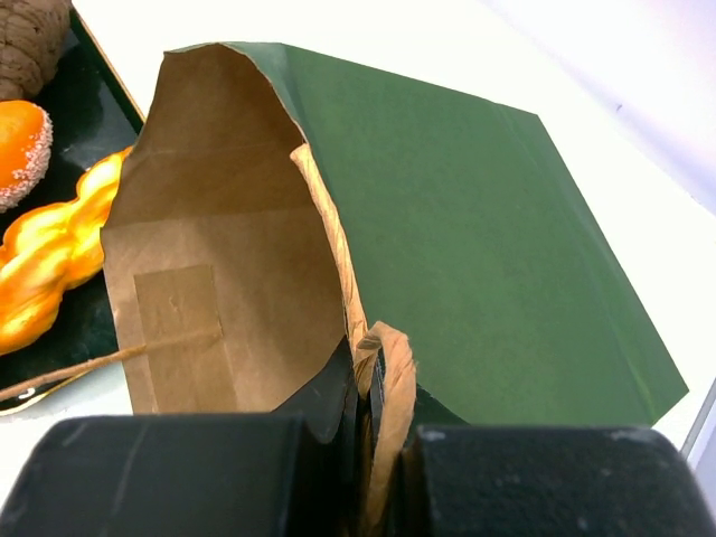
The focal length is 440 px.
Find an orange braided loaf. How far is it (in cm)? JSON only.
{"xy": [50, 251], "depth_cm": 27.5}
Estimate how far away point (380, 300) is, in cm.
15.4
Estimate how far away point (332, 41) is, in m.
0.427
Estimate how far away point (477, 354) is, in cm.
17.2
